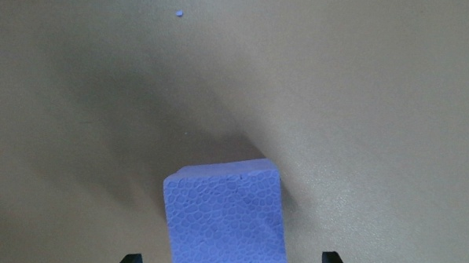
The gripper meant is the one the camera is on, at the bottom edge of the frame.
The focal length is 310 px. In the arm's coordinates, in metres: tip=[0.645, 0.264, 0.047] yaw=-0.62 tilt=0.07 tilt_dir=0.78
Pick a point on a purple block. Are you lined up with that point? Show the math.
Purple block: pixel (226, 224)
Where the gripper would land: (233, 256)
Error right in the picture ≈ -0.003 m
Error up in the picture ≈ 0.019 m
Picture right, in the arm's axes = (cos(yaw), sin(yaw)) = (cos(-0.62), sin(-0.62)) = (0.814, -0.581)
Picture up, in the arm's axes = (-sin(yaw), cos(yaw)) = (0.581, 0.814)
Move = error right · picture right + error up · picture up = -0.003 · (0.814, -0.581) + 0.019 · (0.581, 0.814) = (0.009, 0.017) m
New position = tip + move = (0.645, 0.264) + (0.009, 0.017) = (0.654, 0.281) m
Distance to move = √(0.009² + 0.017²) = 0.019 m
Lined up (within 0.02 m)? 0.019 < 0.02, so yes
